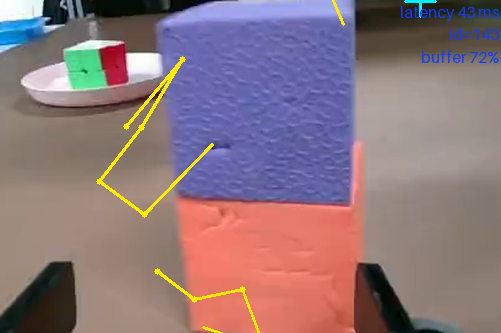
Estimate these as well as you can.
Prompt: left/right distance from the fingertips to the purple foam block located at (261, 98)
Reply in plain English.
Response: From here, 1.4 cm to the right.

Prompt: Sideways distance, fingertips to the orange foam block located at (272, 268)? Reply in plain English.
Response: 1.8 cm to the right, more or less.

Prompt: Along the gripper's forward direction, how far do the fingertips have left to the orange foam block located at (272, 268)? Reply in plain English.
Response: Approximately 1.2 cm.

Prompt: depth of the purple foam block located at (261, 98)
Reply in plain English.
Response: 14.7 cm, roughly.

